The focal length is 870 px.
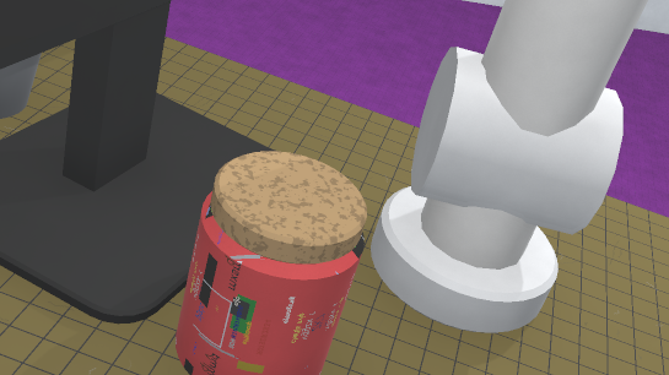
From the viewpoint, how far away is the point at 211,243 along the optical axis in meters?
0.418

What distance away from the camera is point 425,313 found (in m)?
0.552

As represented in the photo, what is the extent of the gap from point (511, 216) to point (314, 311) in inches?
6.49

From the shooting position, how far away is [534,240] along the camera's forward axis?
1.960 ft

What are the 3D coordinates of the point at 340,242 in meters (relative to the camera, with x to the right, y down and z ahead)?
(0.003, 0.026, 0.412)

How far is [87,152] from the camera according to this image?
21.66 inches

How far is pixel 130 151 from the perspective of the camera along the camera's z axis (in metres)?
0.583

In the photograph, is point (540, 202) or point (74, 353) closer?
point (74, 353)

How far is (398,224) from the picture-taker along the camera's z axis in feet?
1.878

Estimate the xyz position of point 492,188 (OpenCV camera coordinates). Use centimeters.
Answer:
(9.4, 0.0, 51.1)

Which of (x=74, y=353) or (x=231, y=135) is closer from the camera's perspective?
(x=74, y=353)

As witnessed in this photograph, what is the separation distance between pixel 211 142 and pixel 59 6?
22.5cm

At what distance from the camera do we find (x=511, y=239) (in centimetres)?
54.5

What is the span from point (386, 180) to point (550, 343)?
0.616ft

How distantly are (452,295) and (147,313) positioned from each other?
18.4 centimetres

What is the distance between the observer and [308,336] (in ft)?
1.437
